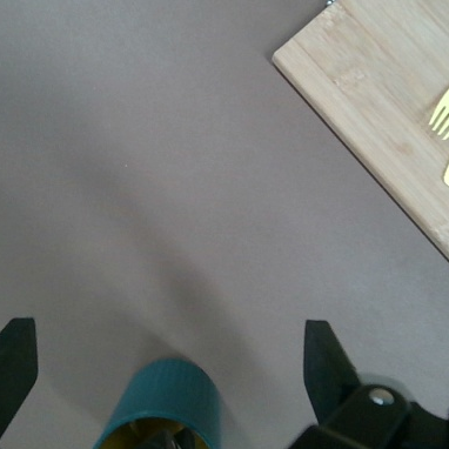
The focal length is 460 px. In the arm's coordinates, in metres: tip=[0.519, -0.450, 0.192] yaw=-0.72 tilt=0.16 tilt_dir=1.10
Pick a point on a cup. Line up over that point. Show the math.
Cup: at (166, 399)
Spot straight below the gripper: (197, 269)
Offset right in the picture ~ -0.018 m
Offset up in the picture ~ -0.070 m
Picture right, in the arm's axes = (cos(yaw), sin(yaw)) = (cos(-0.72), sin(-0.72)) = (0.752, -0.659)
Picture up, in the arm's axes = (-sin(yaw), cos(yaw)) = (0.659, 0.752)
Move = offset right * picture right + offset up * picture up = -0.018 * (0.752, -0.659) + (-0.070) * (0.659, 0.752) = (-0.060, -0.041) m
Target = tip + move = (0.519, -0.450) + (-0.060, -0.041) = (0.459, -0.491) m
Distance to move = sqrt((-0.060)**2 + (-0.041)**2) = 0.073 m
Lined up already (within 0.02 m)? 0.073 >= 0.02, so no
